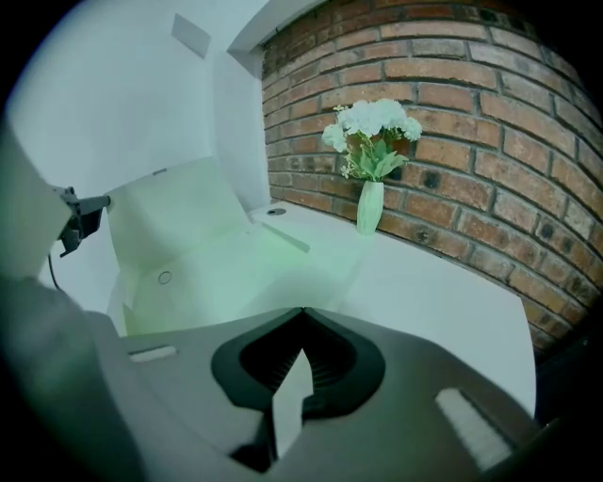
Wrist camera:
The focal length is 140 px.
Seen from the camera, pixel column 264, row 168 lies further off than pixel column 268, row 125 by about 108 mm.
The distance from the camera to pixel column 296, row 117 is 370 mm.
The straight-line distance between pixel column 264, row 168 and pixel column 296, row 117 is 268 mm.
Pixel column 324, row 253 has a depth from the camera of 277 mm.
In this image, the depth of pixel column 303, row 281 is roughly 223 mm.
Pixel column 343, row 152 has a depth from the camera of 323 mm.
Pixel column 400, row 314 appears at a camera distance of 158 mm.
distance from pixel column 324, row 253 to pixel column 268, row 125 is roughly 554 mm
